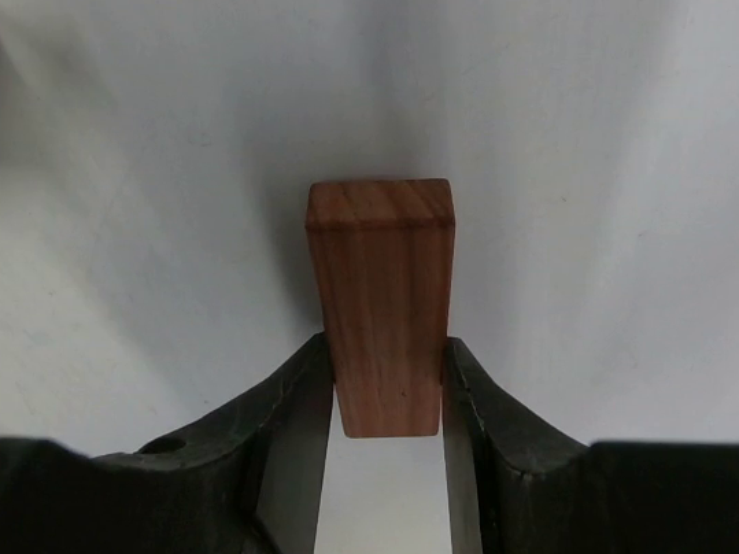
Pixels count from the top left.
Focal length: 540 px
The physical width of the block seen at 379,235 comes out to 2.8 cm.
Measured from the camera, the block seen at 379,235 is 10.4 cm away.
